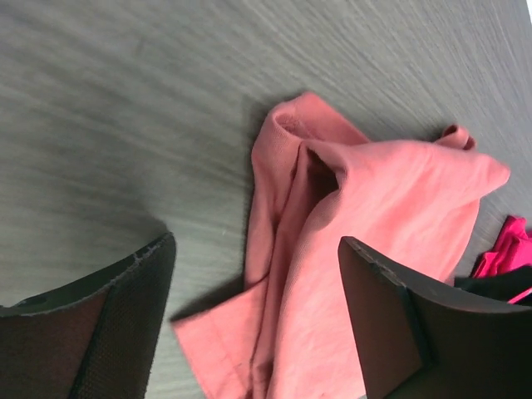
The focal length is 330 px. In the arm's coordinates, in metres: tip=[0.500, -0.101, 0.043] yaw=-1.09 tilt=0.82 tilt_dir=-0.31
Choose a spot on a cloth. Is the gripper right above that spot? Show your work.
Cloth: at (278, 341)
Going straight down, the gripper lands at: (229, 223)
Offset right in the image ≈ 0.013 m
Offset up in the image ≈ -0.064 m
Image right, in the arm's axes = (cos(yaw), sin(yaw)) = (cos(-1.09), sin(-1.09)) = (0.462, -0.887)
Image up, in the arm's axes = (-sin(yaw), cos(yaw)) = (0.887, 0.462)
Move = offset right × image right + offset up × image up = 0.013 × (0.462, -0.887) + (-0.064) × (0.887, 0.462) = (-0.051, -0.041) m
Goal = tip + move = (0.500, -0.101) + (-0.051, -0.041) = (0.449, -0.142) m
Length of the move = √((-0.051)² + (-0.041)²) = 0.065 m
Lined up (within 0.02 m)? 0.065 ≥ 0.02, so no
